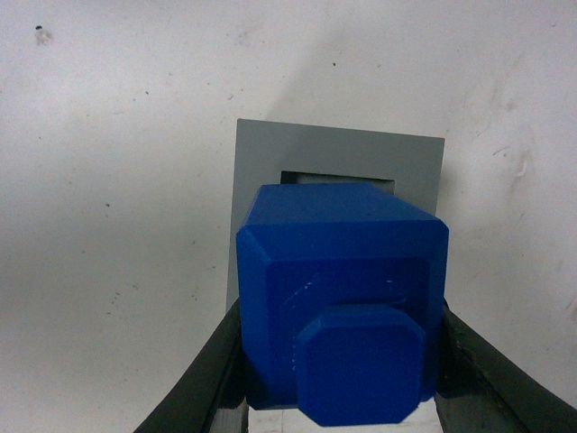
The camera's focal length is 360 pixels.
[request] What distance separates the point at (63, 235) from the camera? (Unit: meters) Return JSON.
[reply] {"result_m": 0.228}
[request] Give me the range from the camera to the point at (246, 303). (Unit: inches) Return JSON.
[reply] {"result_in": 3.0}
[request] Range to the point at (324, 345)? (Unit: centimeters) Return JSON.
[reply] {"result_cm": 6.6}
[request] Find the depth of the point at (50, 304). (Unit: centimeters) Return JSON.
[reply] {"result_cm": 23.3}
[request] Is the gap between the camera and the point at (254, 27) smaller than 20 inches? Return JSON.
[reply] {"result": true}
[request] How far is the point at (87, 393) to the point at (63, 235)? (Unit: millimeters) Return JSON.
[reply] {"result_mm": 109}
